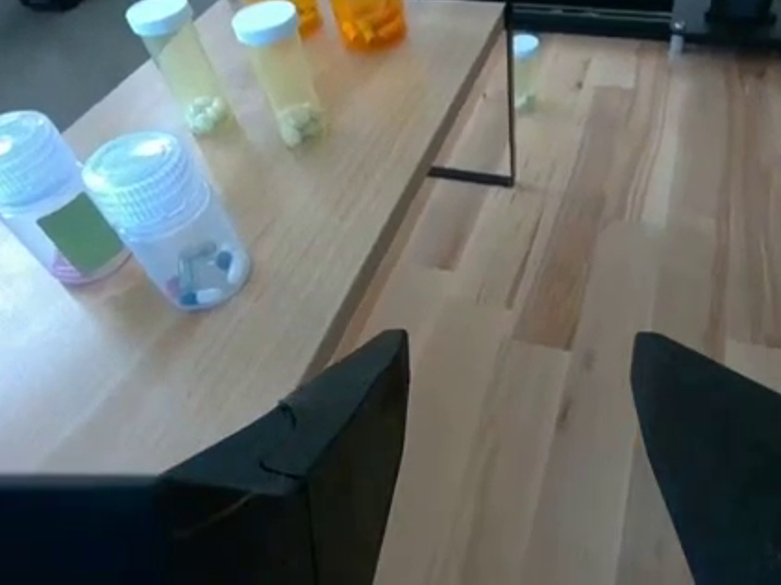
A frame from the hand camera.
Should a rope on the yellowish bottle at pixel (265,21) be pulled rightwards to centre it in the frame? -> yes
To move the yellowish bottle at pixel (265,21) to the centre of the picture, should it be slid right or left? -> right
